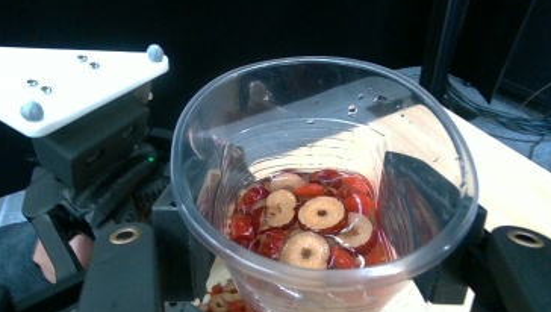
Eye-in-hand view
what's the real distance the spot at <460, 65> to the spot at <130, 76>
Approx. 61.8 inches.

The spot at <479, 112> or the spot at <61, 234>: which one is nearer the camera?
The spot at <61, 234>.

What's the z-distance of the spot at <497, 174> from the camera?
Approx. 17.9 inches.

Say which is more distant from the camera: the spot at <21, 250> or the spot at <130, 76>.
The spot at <21, 250>.

Taking 100 inches as the threshold, is the spot at <460, 65> beyond it from the camera?
No.

How far is the spot at <21, 250> located from the spot at <479, 112>?
Approx. 65.9 inches.

